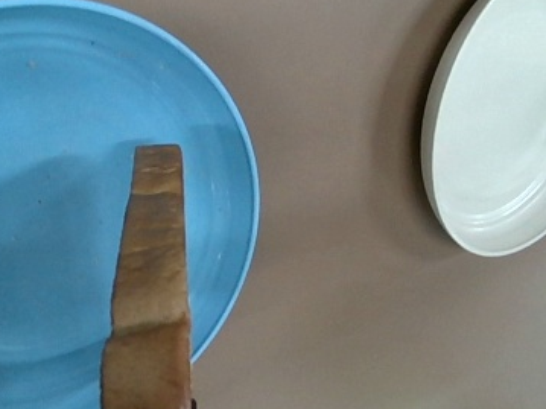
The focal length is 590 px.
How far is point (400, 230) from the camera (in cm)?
38.4
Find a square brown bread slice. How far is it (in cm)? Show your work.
Position in the image: (149, 310)
Endpoints: (105, 343), (190, 343)
Size in pixels = 190 − 105 = 85 px
True size ≈ 1.8 cm
Distance from the camera = focal length × true size / size in pixels = 590 × 1.8 / 85 = 12.5 cm
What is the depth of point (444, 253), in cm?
41.6
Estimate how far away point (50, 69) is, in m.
0.23
